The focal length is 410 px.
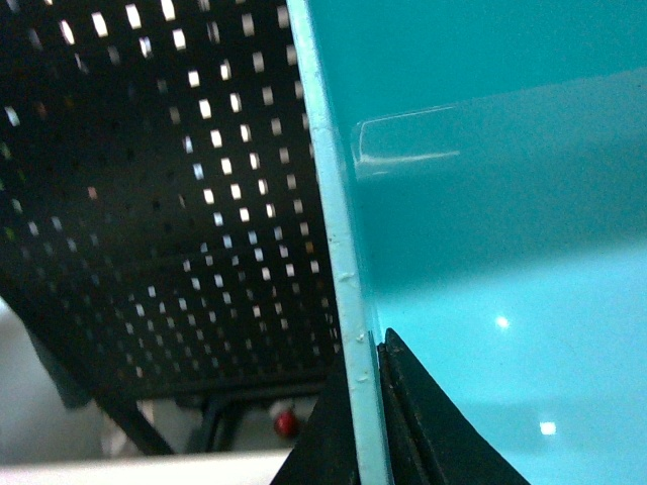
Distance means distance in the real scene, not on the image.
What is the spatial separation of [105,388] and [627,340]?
987 mm

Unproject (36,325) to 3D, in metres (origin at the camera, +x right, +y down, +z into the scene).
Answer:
(-0.470, 0.117, 0.647)

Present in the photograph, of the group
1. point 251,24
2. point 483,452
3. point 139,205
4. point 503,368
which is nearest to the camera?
point 483,452

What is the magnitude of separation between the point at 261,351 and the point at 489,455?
2.195 feet

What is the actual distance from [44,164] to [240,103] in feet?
0.811

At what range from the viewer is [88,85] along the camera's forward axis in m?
0.422

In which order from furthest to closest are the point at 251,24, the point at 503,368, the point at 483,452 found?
the point at 251,24 > the point at 503,368 > the point at 483,452

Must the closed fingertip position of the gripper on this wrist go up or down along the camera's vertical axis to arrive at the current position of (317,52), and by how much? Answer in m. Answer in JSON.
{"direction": "up", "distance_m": 0.058}

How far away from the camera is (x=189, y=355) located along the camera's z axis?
69.1 centimetres

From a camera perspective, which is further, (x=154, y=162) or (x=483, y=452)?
(x=154, y=162)

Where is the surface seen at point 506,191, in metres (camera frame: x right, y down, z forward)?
(0.072, -0.025, 0.169)

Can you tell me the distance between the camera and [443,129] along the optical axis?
6.68 inches

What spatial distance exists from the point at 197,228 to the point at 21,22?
0.923ft

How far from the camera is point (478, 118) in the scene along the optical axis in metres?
0.169

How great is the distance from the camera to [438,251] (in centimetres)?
16.9

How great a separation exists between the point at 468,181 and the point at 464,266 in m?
0.035

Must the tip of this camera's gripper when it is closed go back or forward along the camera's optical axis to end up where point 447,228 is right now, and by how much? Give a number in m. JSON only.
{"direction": "forward", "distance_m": 0.069}

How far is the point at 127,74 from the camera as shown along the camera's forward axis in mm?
408

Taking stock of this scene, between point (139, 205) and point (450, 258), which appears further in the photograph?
point (139, 205)

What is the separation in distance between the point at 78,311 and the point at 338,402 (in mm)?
693

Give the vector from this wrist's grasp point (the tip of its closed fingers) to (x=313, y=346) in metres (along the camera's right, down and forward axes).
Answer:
(-0.042, 0.139, 0.604)

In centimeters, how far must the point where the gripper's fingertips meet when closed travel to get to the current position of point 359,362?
3.0

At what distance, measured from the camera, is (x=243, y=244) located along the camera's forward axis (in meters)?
0.561

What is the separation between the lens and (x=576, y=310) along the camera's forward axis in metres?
0.160

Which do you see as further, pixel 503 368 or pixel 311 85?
pixel 503 368

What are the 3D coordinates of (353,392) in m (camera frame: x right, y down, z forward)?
(0.003, 0.024, 0.069)

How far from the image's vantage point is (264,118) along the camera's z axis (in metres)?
0.469
